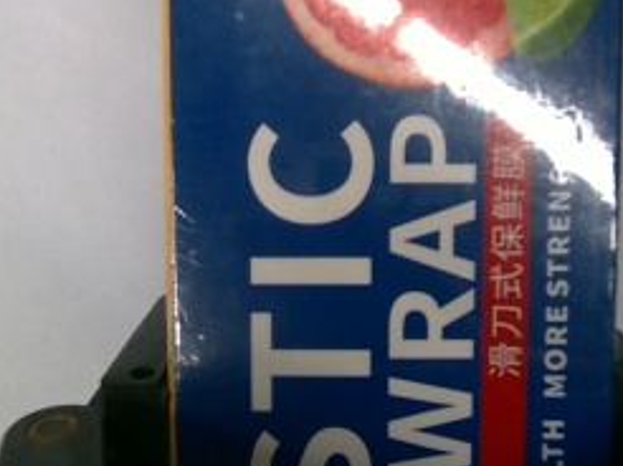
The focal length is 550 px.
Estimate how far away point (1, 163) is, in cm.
12.2
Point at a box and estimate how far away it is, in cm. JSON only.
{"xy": [393, 107], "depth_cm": 5.8}
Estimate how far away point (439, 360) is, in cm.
6.1
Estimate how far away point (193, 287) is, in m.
0.06
